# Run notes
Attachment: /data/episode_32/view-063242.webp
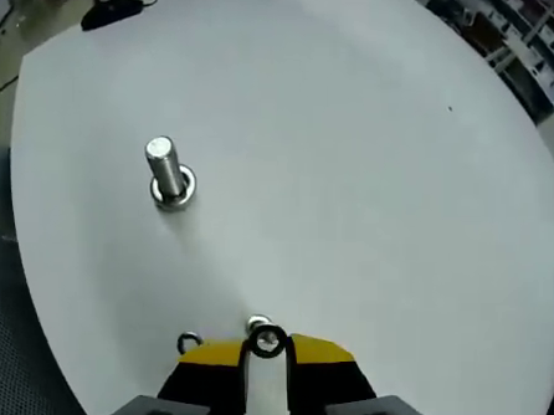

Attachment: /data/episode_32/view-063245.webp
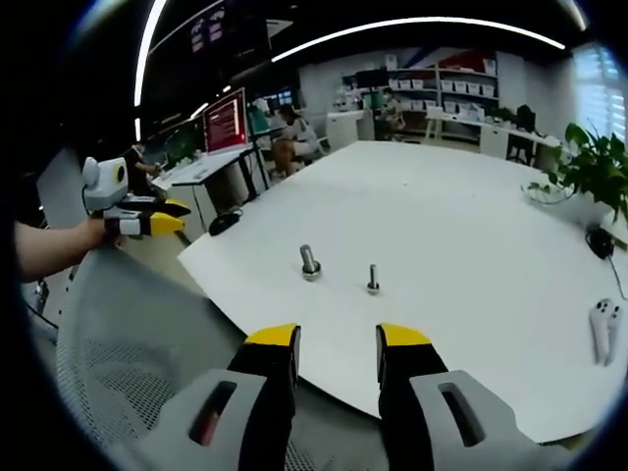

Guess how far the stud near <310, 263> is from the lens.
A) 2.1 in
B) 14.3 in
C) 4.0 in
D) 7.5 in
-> B
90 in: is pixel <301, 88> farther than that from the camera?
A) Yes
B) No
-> A
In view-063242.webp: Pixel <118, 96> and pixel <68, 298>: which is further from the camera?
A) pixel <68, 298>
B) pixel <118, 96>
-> B
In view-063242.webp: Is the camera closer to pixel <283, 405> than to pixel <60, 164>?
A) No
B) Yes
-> B
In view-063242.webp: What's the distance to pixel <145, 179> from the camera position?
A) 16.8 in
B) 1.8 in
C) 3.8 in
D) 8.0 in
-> D
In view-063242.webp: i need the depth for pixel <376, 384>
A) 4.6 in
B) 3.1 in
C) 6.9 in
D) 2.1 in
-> C
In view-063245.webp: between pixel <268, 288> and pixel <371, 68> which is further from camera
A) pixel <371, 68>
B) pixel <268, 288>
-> A
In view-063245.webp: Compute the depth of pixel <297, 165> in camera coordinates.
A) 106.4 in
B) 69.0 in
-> A
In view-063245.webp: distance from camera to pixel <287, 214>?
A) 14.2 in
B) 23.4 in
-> B
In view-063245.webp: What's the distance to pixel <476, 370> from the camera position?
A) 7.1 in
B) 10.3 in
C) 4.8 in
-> A
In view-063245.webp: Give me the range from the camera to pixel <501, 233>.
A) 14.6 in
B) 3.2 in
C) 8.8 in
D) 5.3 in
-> A
